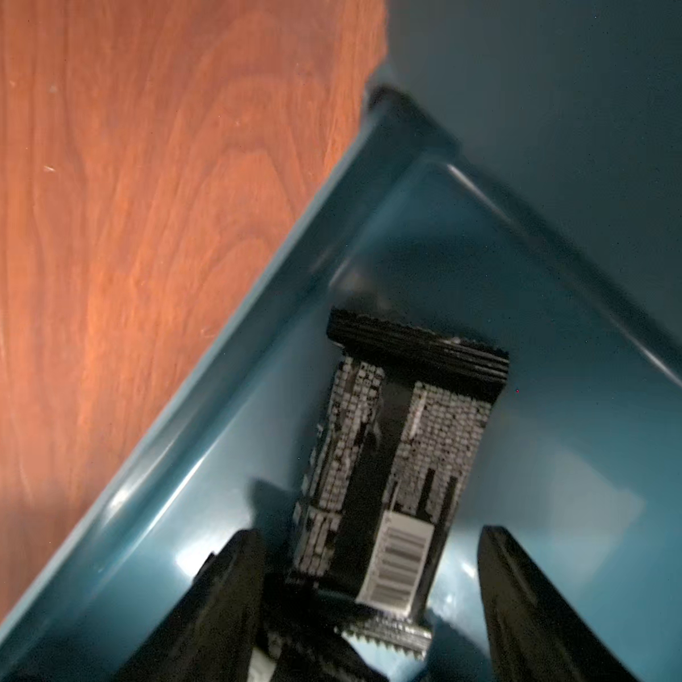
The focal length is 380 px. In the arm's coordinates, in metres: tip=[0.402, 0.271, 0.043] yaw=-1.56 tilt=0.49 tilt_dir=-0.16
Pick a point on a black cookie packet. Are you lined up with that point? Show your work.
Black cookie packet: at (401, 449)
Going straight down, the gripper lands at: (376, 532)
Gap right in the image ≈ 0.007 m
Gap up in the image ≈ 0.022 m
Image right, in the arm's axes = (cos(yaw), sin(yaw)) = (cos(-1.56), sin(-1.56)) = (0.011, -1.000)
Image up, in the arm's axes = (-sin(yaw), cos(yaw)) = (1.000, 0.011)
Move = gap right * image right + gap up * image up = 0.007 * (0.011, -1.000) + 0.022 * (1.000, 0.011) = (0.022, -0.007) m
Target = tip + move = (0.402, 0.271) + (0.022, -0.007) = (0.424, 0.264) m
Length of the move = sqrt(0.022^2 + (-0.007)^2) = 0.023 m
Lined up (within 0.02 m)? 0.023 >= 0.02, so no
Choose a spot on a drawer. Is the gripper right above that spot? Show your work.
Drawer: at (583, 414)
Going straight down, the gripper lands at: (376, 532)
Gap right in the image ≈ 0.069 m
Gap up in the image ≈ 0.028 m
Image right, in the arm's axes = (cos(yaw), sin(yaw)) = (cos(-1.56), sin(-1.56)) = (0.011, -1.000)
Image up, in the arm's axes = (-sin(yaw), cos(yaw)) = (1.000, 0.011)
Move = gap right * image right + gap up * image up = 0.069 * (0.011, -1.000) + 0.028 * (1.000, 0.011) = (0.029, -0.069) m
Target = tip + move = (0.402, 0.271) + (0.029, -0.069) = (0.431, 0.202) m
Length of the move = sqrt(0.029^2 + (-0.069)^2) = 0.075 m
Lined up (within 0.02 m)? 0.075 >= 0.02, so no
